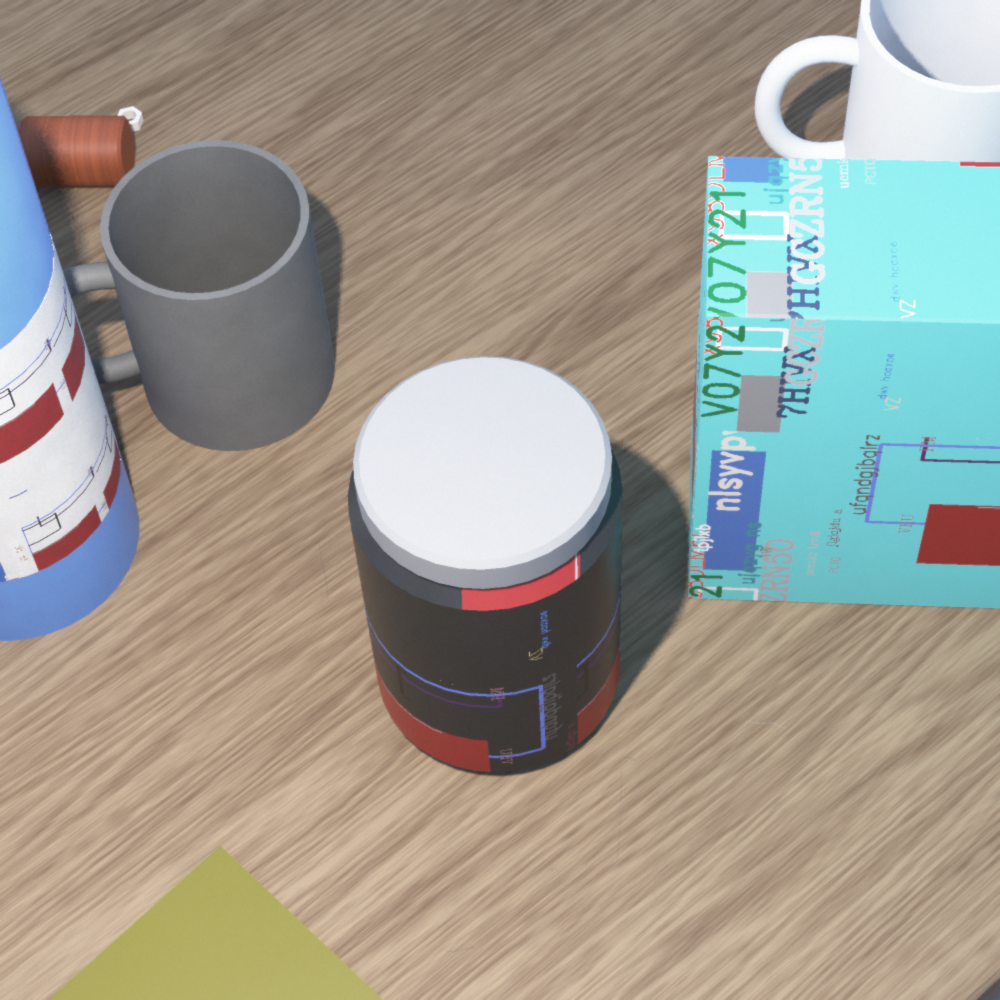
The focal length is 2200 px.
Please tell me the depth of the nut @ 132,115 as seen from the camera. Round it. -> That's 94 cm.
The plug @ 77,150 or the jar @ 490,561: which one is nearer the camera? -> I'd say the jar.
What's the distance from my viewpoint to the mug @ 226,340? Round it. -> Looks like 78 cm.
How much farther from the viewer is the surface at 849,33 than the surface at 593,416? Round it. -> It's 27 cm deeper.
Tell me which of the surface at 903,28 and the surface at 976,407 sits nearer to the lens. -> Pretty sure it's the surface at 976,407.
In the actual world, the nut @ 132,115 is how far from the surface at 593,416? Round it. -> Best guess: 35 cm.
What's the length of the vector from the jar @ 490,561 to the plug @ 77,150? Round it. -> About 34 cm.
